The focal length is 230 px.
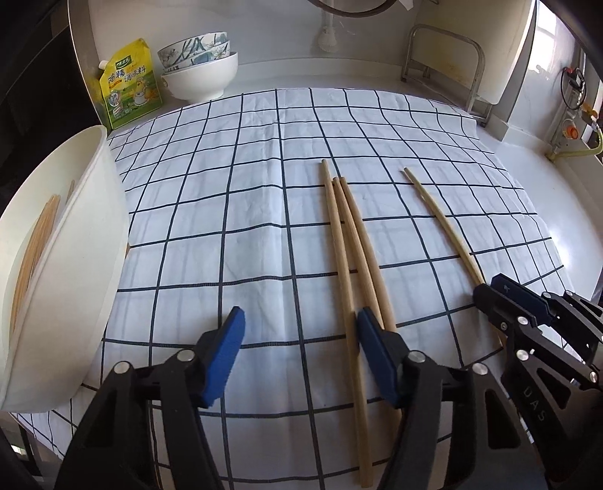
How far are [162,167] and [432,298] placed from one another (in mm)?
272

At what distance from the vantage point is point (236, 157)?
20.2 centimetres

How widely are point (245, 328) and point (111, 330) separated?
10.3 cm

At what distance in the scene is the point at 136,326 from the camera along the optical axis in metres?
0.117

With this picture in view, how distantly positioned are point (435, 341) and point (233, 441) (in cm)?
12.6

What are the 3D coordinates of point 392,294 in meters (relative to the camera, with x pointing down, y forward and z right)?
(0.025, 0.130, 0.055)

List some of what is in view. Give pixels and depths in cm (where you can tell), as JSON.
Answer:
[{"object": "white tub", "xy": [63, 271]}, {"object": "yellow seasoning pouch", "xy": [127, 83]}, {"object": "metal rack", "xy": [481, 68]}, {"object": "checked cloth", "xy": [225, 211], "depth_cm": 16.5}]

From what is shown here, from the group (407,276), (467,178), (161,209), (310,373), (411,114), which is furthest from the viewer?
(411,114)

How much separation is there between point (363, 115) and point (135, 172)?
11.42 inches

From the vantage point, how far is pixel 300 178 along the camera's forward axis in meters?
0.184

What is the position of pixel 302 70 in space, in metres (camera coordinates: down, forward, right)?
(-0.373, 0.365, 0.003)

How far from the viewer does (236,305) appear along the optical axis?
0.413ft

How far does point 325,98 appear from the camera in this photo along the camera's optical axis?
0.258 metres

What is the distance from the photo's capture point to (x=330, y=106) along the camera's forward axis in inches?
10.16

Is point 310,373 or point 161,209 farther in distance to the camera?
point 161,209

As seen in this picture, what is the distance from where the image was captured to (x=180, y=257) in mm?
145

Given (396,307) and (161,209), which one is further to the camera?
(161,209)

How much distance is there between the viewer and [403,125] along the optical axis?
24.7 centimetres
